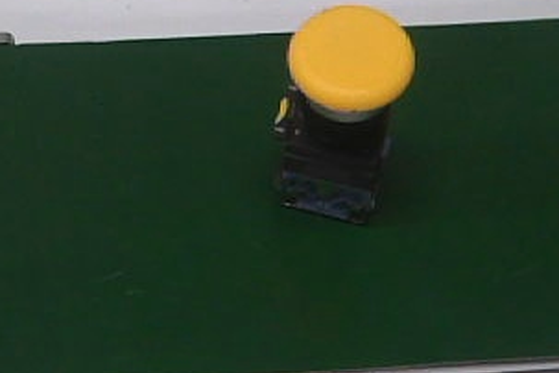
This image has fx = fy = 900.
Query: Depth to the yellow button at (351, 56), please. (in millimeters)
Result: 274 mm.
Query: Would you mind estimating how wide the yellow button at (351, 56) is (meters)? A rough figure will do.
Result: 0.04 m.
